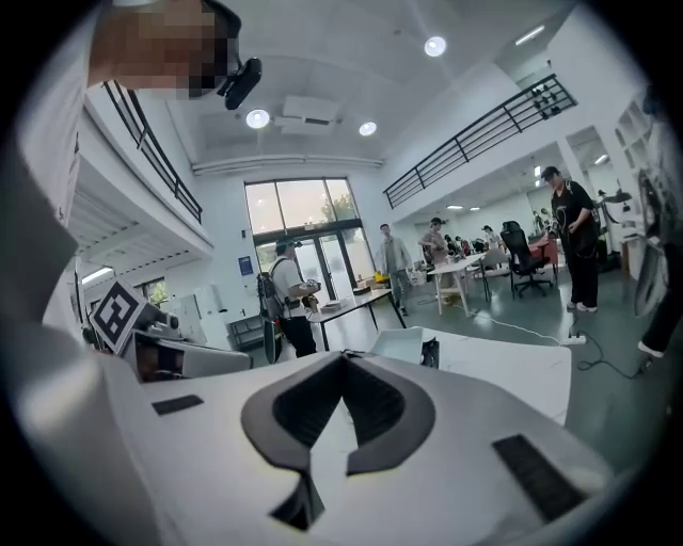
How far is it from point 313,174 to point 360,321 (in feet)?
14.912

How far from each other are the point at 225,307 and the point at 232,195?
2.851 metres

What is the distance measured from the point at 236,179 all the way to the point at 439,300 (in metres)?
5.519

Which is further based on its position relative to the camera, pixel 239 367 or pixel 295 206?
pixel 295 206

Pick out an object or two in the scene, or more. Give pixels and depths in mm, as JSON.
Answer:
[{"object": "pan", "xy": [400, 342], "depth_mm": 511}]

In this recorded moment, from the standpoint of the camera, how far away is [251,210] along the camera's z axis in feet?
12.825

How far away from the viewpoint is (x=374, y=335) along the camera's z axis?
2441mm

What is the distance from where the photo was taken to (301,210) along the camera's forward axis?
177.79 inches

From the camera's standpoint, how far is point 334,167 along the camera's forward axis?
4894 mm

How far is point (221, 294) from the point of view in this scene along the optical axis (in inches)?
126.54

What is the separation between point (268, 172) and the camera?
4.005m

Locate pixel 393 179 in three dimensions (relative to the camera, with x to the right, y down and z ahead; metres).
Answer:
(1.753, -3.105, 5.066)

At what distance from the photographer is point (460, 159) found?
9.705 feet

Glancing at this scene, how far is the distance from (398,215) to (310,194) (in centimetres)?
303.9

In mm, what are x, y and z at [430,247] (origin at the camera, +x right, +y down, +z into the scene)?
(1586, -378, 2696)

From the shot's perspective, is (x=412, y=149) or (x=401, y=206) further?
(x=401, y=206)

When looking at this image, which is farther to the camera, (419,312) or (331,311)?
(419,312)

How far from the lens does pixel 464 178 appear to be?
119.99 inches
